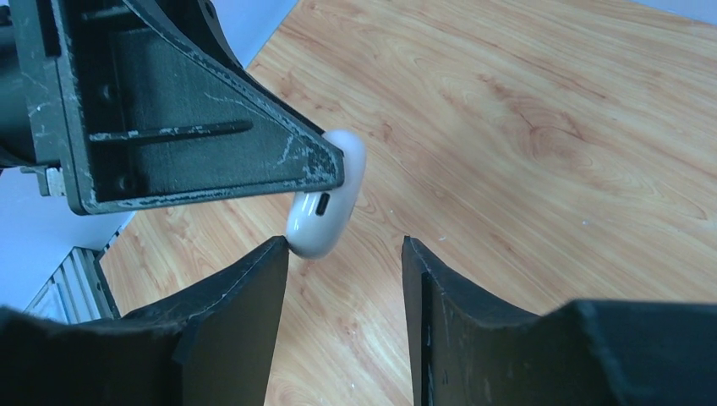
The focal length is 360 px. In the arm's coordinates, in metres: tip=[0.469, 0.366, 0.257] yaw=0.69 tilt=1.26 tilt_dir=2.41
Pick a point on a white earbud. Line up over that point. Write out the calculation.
White earbud: at (320, 215)
Spot straight below the gripper: (340, 244)
Gap right in the image: about 0.004 m
Gap up in the image: about 0.006 m
Image right, in the arm's axes = (cos(yaw), sin(yaw)) = (cos(0.69), sin(0.69)) = (0.771, 0.637)
Image up, in the arm's axes = (-sin(yaw), cos(yaw)) = (-0.637, 0.771)
Move = gap right * image right + gap up * image up = 0.004 * (0.771, 0.637) + 0.006 * (-0.637, 0.771) = (-0.001, 0.007) m
Target = tip + move = (0.469, 0.366) + (-0.001, 0.007) = (0.468, 0.373) m
Distance to move = sqrt((-0.001)^2 + 0.007^2) = 0.007 m
Already lined up (within 0.02 m)? 0.007 < 0.02, so yes
